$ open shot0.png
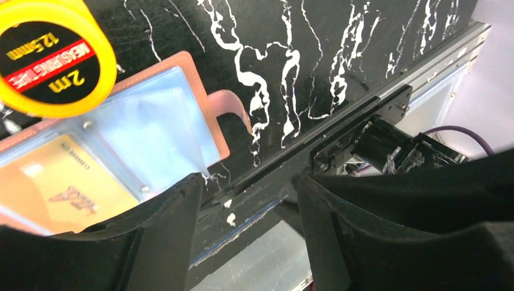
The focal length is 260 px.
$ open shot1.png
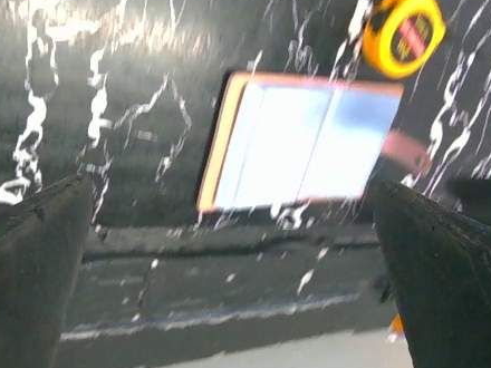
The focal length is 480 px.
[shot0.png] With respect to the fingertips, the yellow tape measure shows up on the left side of the frame.
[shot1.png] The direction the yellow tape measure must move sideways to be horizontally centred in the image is left.
